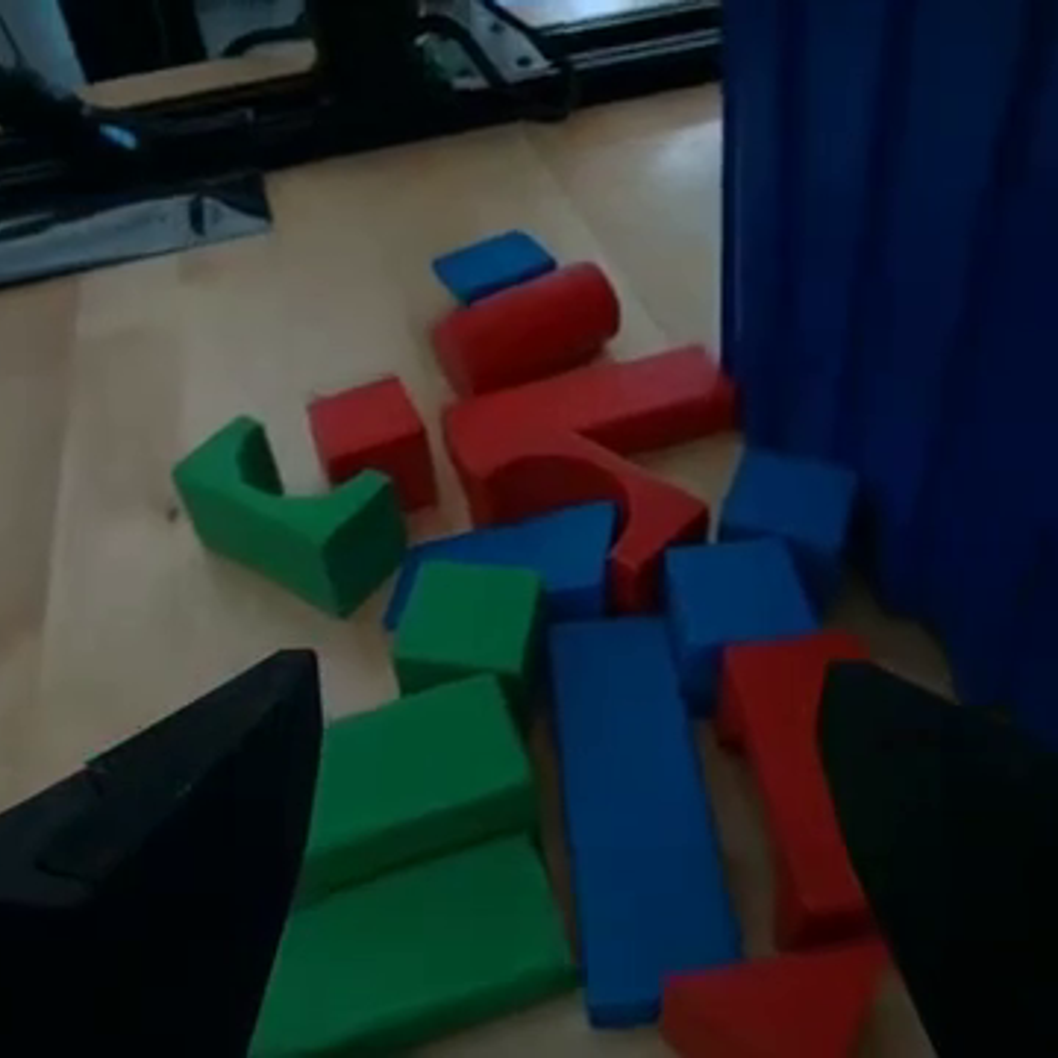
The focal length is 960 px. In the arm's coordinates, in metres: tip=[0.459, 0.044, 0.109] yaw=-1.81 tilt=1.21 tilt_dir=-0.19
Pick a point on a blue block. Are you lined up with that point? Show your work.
Blue block: pixel (656, 921)
Going straight down, the gripper lands at: (599, 1028)
Offset right in the picture ≈ 0.012 m
Offset up in the picture ≈ 0.017 m
Picture right, in the arm's axes = (cos(yaw), sin(yaw)) = (cos(-1.81), sin(-1.81)) = (-0.237, -0.972)
Picture up, in the arm's axes = (-sin(yaw), cos(yaw)) = (0.972, -0.237)
Move = offset right × picture right + offset up × picture up = 0.012 × (-0.237, -0.972) + 0.017 × (0.972, -0.237) = (0.014, -0.016) m
New position = tip + move = (0.459, 0.044) + (0.014, -0.016) = (0.473, 0.028) m
Length of the move = √(0.014² + (-0.016)²) = 0.021 m
Lined up (within 0.02 m)? 0.021 ≥ 0.02, so no
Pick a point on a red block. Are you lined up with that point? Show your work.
Red block: pixel (362, 421)
Going straight down, the gripper lands at: (599, 1028)
Offset right in the picture ≈ -0.054 m
Offset up in the picture ≈ 0.161 m
Picture right, in the arm's axes = (cos(yaw), sin(yaw)) = (cos(-1.81), sin(-1.81)) = (-0.237, -0.972)
Picture up, in the arm's axes = (-sin(yaw), cos(yaw)) = (0.972, -0.237)
Move = offset right × picture right + offset up × picture up = -0.054 × (-0.237, -0.972) + 0.161 × (0.972, -0.237) = (0.169, 0.014) m
New position = tip + move = (0.459, 0.044) + (0.169, 0.014) = (0.628, 0.058) m
Length of the move = √(0.169² + 0.014²) = 0.170 m
Lined up (within 0.02 m)? 0.170 ≥ 0.02, so no
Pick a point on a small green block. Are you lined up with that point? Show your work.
Small green block: pixel (324, 542)
Going straight down, the gripper lands at: (599, 1028)
Offset right in the picture ≈ -0.061 m
Offset up in the picture ≈ 0.114 m
Picture right, in the arm's axes = (cos(yaw), sin(yaw)) = (cos(-1.81), sin(-1.81)) = (-0.237, -0.972)
Picture up, in the arm's axes = (-sin(yaw), cos(yaw)) = (0.972, -0.237)
Move = offset right × picture right + offset up × picture up = -0.061 × (-0.237, -0.972) + 0.114 × (0.972, -0.237) = (0.125, 0.032) m
New position = tip + move = (0.459, 0.044) + (0.125, 0.032) = (0.584, 0.076) m
Length of the move = √(0.125² + 0.032²) = 0.129 m
Lined up (within 0.02 m)? 0.129 ≥ 0.02, so no
